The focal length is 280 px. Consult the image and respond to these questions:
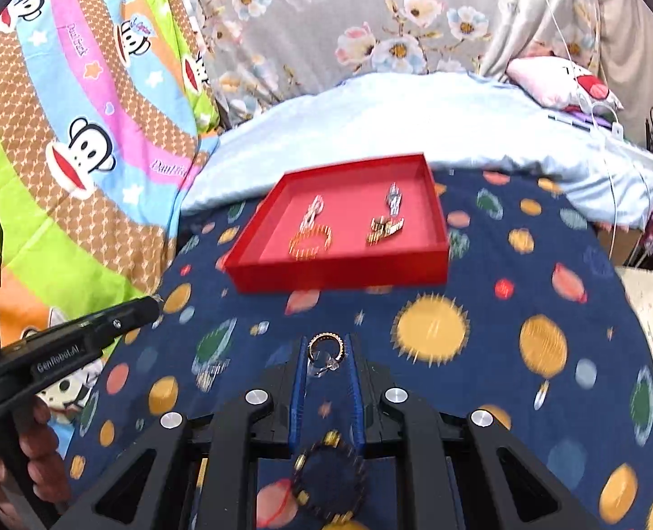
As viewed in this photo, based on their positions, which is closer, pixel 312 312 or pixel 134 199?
pixel 312 312

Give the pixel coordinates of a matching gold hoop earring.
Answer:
(325, 346)

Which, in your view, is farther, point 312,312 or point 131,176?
point 131,176

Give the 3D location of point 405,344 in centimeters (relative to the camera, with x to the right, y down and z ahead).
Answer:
(6.9, 6.8, 22.9)

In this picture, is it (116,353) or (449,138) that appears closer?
(116,353)

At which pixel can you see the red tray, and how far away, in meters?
(339, 271), 0.276 meters

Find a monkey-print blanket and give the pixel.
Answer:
(77, 129)

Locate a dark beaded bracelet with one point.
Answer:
(330, 479)

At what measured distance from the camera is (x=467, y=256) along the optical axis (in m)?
0.280

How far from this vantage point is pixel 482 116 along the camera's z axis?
21.85 inches

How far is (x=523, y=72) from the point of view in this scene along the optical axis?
2.089 ft

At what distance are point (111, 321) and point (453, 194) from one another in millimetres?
420

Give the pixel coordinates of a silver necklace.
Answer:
[210, 371]

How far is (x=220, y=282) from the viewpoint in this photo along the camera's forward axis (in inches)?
14.41

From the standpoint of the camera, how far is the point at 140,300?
158 millimetres

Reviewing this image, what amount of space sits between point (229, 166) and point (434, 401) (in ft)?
2.134

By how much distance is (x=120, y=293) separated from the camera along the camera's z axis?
41.2 centimetres

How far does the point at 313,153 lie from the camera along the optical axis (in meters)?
0.542

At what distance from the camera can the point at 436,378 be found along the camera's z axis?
19.8 centimetres

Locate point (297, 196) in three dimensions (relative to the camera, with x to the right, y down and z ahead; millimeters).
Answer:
(-51, -121, 485)

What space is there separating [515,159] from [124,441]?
68.2 cm

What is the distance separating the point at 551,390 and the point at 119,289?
62.0 centimetres
